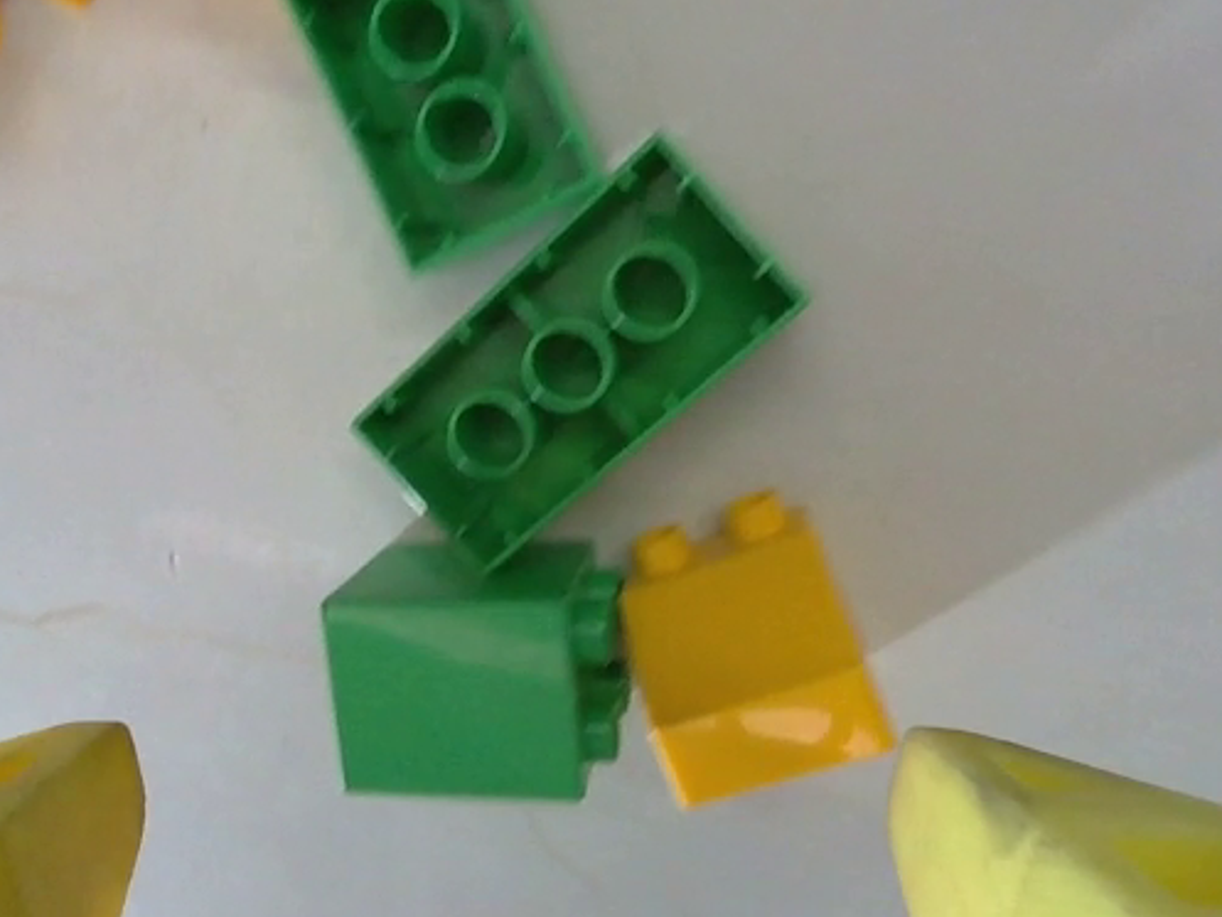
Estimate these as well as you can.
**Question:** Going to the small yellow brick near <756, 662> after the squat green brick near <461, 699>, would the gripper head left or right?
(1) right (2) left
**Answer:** 1

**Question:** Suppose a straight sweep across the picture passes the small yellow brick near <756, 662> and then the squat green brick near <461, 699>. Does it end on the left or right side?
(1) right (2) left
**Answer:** 2

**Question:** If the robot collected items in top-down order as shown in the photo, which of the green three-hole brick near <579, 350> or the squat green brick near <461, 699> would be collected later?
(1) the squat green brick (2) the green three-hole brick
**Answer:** 1

